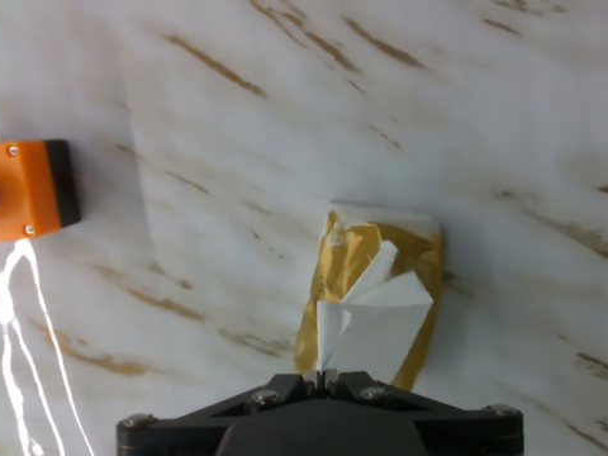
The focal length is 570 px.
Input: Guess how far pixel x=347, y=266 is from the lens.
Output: 43.7 centimeters
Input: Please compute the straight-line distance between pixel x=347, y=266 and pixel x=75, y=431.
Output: 30.2 centimeters
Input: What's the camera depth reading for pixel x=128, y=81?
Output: 46.5 centimeters
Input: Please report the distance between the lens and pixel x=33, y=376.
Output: 52.9 centimeters
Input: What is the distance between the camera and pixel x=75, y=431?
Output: 53.3 centimeters
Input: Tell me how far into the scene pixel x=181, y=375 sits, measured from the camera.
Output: 50.7 centimeters
